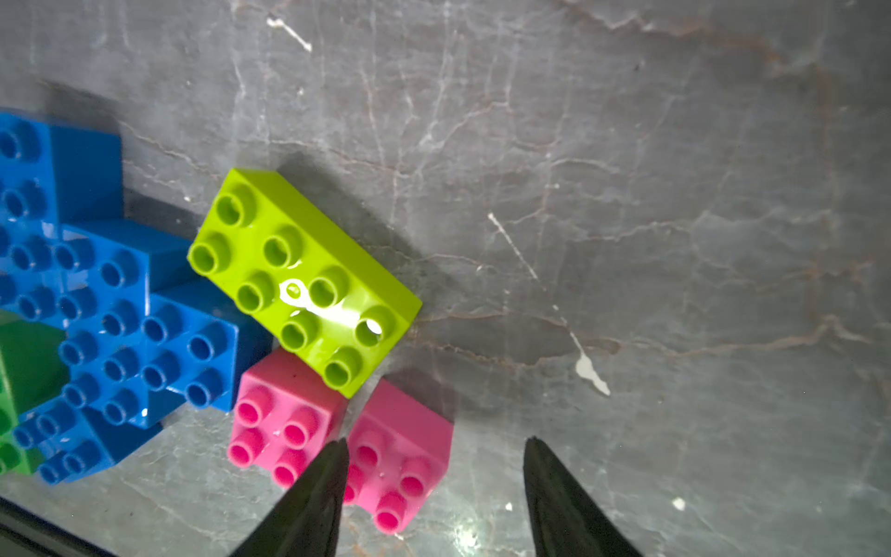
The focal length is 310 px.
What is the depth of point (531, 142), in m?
0.089
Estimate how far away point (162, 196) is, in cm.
11.2
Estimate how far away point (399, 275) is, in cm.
10.4
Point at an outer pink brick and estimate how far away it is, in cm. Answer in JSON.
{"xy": [400, 453], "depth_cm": 9.8}
